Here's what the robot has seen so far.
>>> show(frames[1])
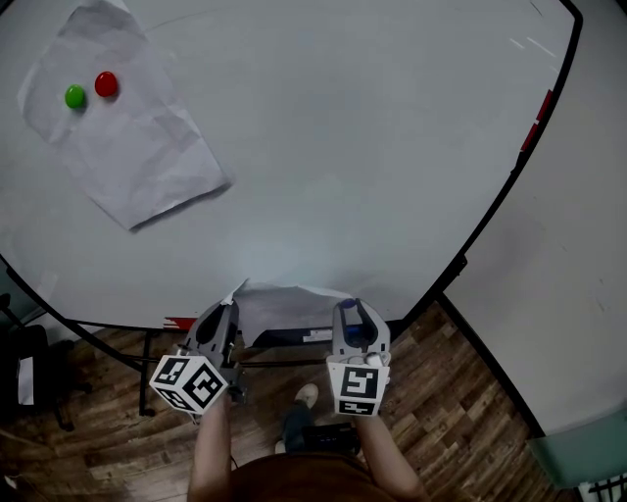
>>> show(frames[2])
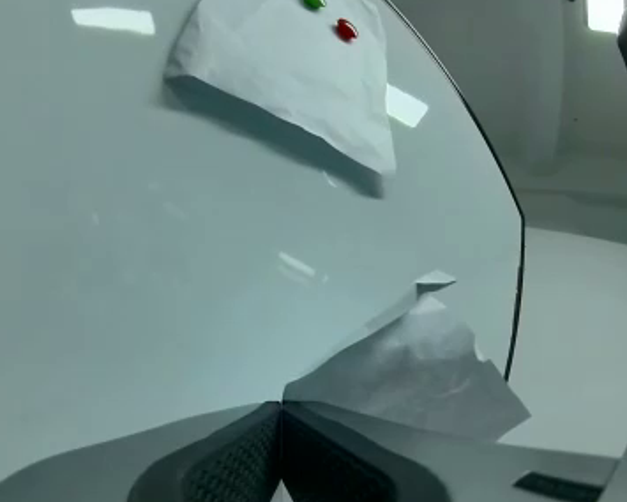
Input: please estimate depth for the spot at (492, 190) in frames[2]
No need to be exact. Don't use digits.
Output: Forty-seven centimetres.
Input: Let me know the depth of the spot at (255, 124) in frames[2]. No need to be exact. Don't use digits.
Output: Eighteen centimetres.
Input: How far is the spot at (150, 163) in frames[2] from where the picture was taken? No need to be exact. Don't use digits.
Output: Thirteen centimetres.
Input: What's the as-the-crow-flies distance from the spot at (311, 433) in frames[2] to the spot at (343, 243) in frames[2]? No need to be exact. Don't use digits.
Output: Fifteen centimetres.
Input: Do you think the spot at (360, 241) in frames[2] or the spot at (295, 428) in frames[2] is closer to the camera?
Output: The spot at (295, 428) in frames[2].
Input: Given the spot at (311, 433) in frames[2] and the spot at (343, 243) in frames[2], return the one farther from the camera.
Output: The spot at (343, 243) in frames[2].
